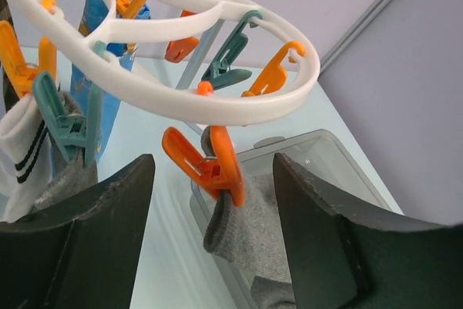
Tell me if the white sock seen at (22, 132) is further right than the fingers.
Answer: Nope
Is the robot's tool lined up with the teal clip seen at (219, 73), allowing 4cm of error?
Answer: Yep
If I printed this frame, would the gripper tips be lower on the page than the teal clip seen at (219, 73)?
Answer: Yep
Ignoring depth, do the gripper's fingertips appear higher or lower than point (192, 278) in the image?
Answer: Higher
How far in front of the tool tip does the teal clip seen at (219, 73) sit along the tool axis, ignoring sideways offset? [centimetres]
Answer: 8.7cm
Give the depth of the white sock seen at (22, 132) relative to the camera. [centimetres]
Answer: 12.5cm
